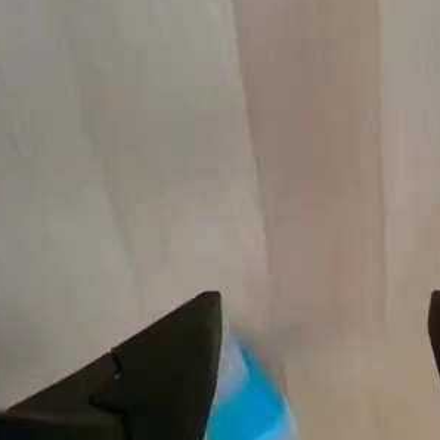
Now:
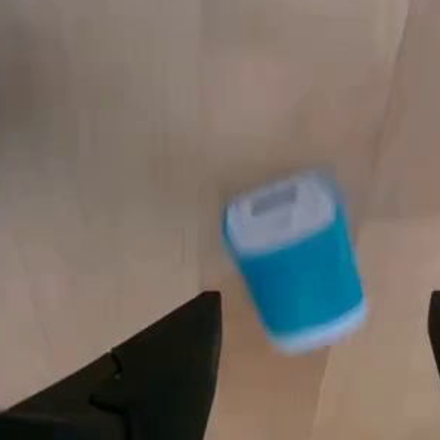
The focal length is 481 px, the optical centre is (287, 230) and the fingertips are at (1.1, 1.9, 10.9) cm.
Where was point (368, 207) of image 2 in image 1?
[282, 343]
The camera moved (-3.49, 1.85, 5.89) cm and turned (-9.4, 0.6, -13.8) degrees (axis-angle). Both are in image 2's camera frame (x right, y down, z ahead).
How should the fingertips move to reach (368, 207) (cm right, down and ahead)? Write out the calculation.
Same point in image 1: (282, 343)
Lens distortion: small
With the camera's turn undone = (282, 343) rotated by (9.4, -0.6, 13.8) degrees = (260, 258)
Disparity in x = 260 - 368 = -108 px
Pixels from centre = 260 - 287 = -27 px
Depth = (focal length × move right - pixels from centre × move ahead) / disparity = (481 × (-3.49) - (-27) × 5.89) / (-108) = (-1678.69 - (-159.03)) / (-108) = -1519.66 / (-108) = 14.1 cm
Right of the camera = (x - centre x) × depth / focal length = (368 - 287) × 14.1 / 481 = 2.4 cm
Down from the camera = (y - centre y) × depth / focal length = (207 - 230) × 14.1 / 481 = -0.7 cm
Offset = (right, down, depth) - fingertips = (2.4, -0.7, 14.1) - (1.1, 1.9, 10.9) = (1.3, -2.6, 3.2) cm
Is that point where the fingertips would close? no
